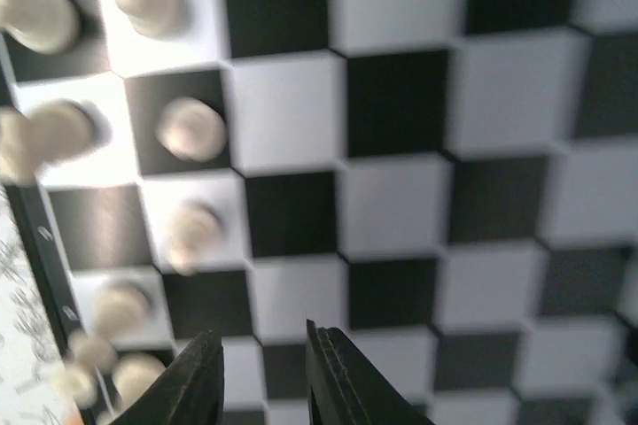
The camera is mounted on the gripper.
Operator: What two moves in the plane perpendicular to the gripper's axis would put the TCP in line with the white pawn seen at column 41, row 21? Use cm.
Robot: Go 5.9 centimetres to the left and 7.5 centimetres up.
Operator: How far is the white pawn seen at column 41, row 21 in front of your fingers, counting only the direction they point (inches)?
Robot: Roughly 1.3 inches ahead of the tips.
